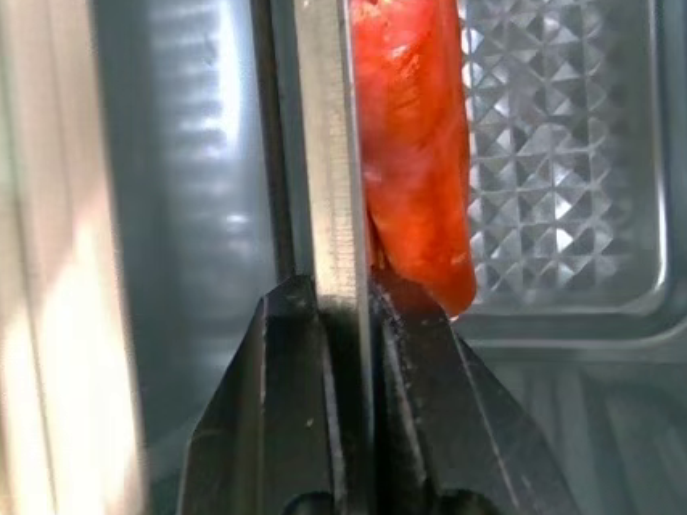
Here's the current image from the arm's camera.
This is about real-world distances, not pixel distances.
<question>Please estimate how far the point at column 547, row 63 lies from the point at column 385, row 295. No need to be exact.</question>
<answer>25 cm</answer>
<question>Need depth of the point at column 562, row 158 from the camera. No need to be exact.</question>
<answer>31 cm</answer>
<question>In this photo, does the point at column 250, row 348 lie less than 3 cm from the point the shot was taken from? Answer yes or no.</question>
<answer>no</answer>
